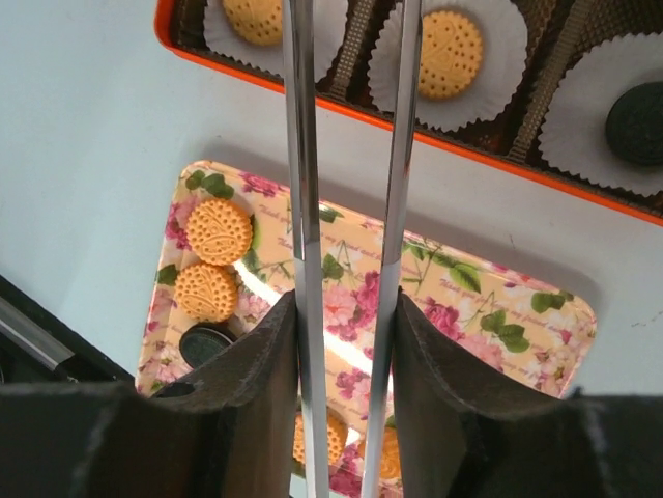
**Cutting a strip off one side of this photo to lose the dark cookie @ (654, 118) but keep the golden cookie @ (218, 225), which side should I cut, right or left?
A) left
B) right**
B) right

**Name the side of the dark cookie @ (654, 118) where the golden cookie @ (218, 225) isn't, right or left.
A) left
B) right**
B) right

